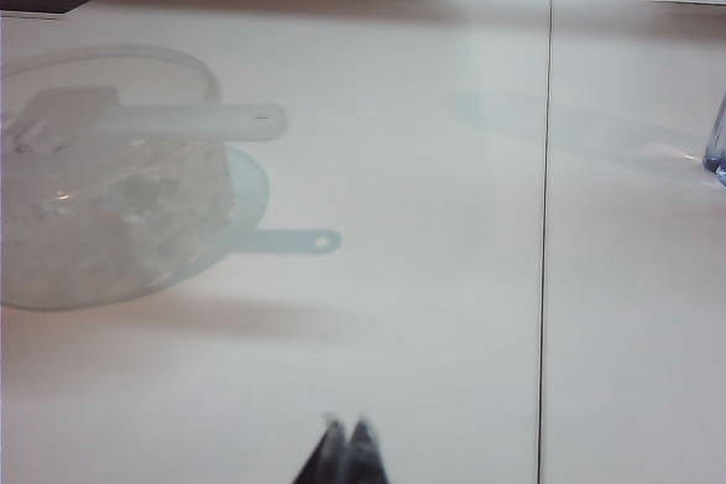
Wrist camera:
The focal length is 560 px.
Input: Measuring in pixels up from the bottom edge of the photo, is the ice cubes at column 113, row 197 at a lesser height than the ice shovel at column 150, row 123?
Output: yes
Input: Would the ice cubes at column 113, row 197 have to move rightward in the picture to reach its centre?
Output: yes
